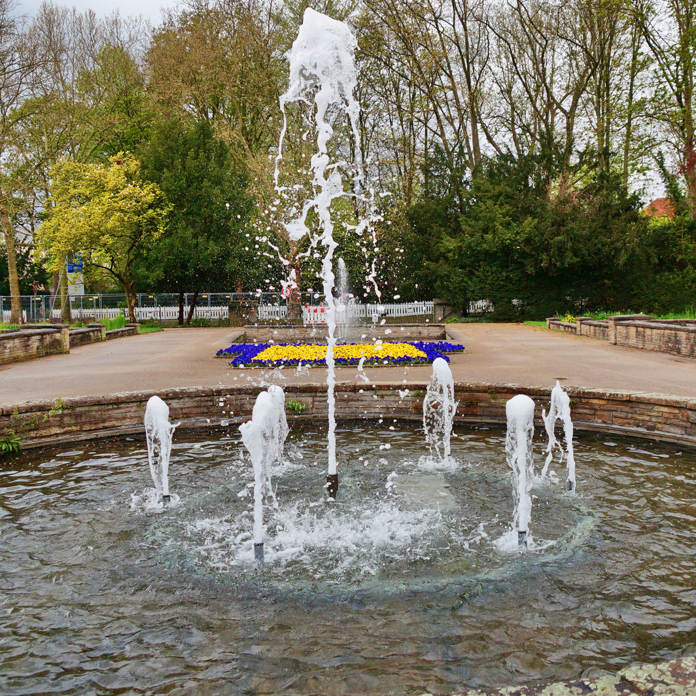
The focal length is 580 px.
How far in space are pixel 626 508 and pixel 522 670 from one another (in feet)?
7.97

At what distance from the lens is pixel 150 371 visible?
37.0 ft

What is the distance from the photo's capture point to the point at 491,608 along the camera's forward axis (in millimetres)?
3275

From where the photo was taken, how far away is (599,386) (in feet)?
28.0

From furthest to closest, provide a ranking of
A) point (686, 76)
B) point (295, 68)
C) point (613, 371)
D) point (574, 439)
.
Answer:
point (686, 76)
point (613, 371)
point (574, 439)
point (295, 68)

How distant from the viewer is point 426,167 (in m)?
28.7

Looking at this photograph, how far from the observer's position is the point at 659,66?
23.6 metres

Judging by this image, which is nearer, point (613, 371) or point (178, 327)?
point (613, 371)

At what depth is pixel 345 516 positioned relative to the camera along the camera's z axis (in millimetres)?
4659

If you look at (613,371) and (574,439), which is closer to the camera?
(574,439)

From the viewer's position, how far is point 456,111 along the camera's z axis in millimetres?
32026

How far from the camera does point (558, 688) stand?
2.42 meters

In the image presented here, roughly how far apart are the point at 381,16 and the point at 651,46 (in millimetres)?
12318

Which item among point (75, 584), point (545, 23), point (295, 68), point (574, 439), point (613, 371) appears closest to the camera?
point (75, 584)

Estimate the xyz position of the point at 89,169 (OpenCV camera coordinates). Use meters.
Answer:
(-10.97, -7.58, 24.80)

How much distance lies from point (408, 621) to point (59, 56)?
99.3 feet

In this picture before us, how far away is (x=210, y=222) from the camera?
2726 centimetres

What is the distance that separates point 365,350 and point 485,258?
14.5m

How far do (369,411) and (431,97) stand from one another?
2460 cm

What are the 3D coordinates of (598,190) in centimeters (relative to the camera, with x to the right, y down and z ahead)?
(1041, -657, 2419)

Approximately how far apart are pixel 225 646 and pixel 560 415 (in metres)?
5.01

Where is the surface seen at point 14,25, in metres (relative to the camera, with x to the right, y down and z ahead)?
(-12.21, -11.78, 21.34)
